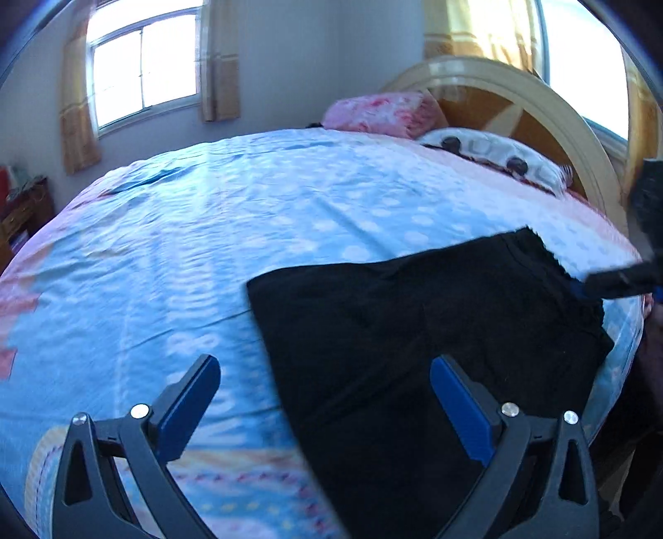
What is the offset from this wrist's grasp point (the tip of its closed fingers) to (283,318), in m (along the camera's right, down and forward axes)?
(-0.026, -0.013, 0.028)

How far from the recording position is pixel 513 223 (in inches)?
12.30

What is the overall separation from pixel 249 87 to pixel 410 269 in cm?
227.0

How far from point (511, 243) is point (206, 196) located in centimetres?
46.1

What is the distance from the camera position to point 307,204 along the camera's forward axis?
35.7 centimetres

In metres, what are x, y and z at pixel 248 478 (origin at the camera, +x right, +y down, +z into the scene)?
(-0.042, 0.109, 0.106)

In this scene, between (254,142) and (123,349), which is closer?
(123,349)

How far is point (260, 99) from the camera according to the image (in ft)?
5.564

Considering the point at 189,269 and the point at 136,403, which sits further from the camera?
the point at 189,269

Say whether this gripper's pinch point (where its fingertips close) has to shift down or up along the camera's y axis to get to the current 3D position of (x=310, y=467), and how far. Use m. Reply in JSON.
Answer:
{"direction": "down", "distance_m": 0.061}

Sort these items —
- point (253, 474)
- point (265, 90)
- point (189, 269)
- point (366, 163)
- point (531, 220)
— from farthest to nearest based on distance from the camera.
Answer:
point (265, 90) → point (366, 163) → point (531, 220) → point (189, 269) → point (253, 474)

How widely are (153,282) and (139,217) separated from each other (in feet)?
0.771

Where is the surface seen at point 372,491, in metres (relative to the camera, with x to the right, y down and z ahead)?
(0.023, 0.101, 0.091)

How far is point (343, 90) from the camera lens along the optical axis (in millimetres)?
1832

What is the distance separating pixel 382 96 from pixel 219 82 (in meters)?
1.292

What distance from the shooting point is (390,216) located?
0.330 m

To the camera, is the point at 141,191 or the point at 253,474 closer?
the point at 253,474

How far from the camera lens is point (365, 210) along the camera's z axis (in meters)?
0.341

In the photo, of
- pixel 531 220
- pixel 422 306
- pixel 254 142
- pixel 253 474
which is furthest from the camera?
pixel 254 142

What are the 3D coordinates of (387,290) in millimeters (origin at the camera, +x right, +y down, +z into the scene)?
(42, 5, 163)

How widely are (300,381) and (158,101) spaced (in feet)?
7.938

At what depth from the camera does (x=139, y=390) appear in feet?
0.441

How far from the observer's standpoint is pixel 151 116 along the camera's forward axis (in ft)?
4.492

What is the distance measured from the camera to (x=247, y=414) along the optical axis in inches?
5.34

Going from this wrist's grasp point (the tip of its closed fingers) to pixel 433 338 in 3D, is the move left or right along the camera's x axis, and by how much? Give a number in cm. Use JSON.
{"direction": "right", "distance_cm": 6.5}

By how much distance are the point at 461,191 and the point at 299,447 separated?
1.715 ft

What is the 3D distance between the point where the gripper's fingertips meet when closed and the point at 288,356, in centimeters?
2.5
